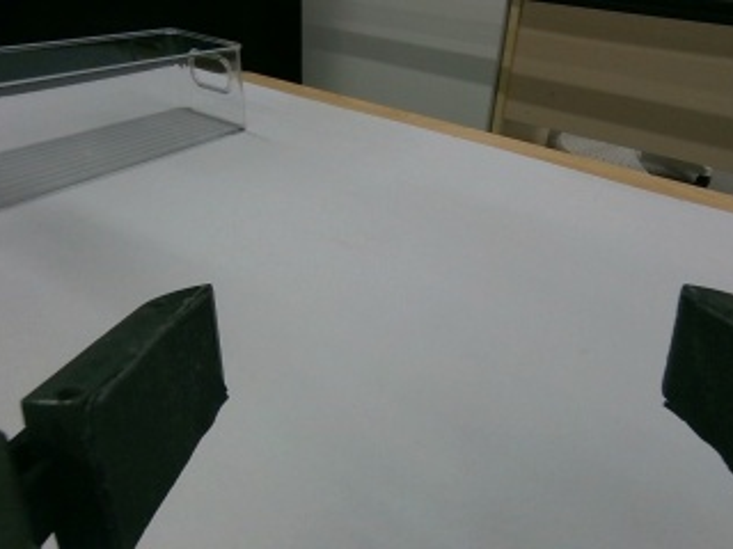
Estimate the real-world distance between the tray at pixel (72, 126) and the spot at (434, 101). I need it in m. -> 1.392 m
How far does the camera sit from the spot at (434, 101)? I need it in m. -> 1.599 m
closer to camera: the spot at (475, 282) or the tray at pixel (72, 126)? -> The spot at (475, 282)
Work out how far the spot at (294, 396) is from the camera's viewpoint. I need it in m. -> 0.211 m
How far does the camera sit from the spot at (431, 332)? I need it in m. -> 0.244 m
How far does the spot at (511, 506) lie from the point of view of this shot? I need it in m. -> 0.170 m
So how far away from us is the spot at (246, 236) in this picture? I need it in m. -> 0.315 m
